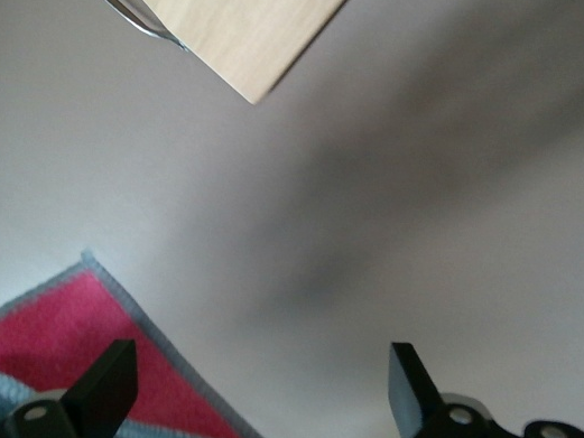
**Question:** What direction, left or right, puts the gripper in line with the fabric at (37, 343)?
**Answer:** left

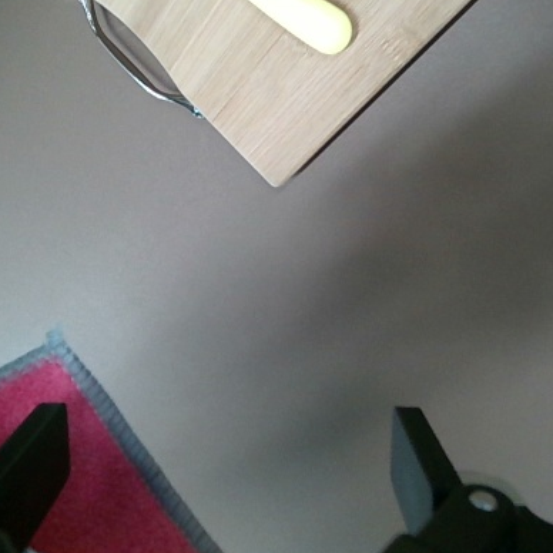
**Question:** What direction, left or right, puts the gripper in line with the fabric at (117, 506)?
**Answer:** left

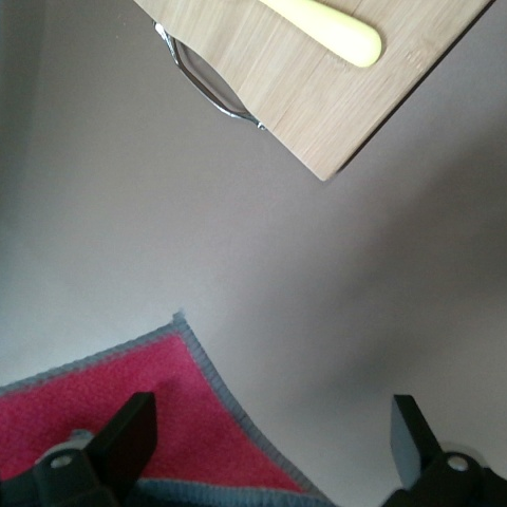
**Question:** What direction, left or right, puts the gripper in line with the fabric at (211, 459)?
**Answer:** left

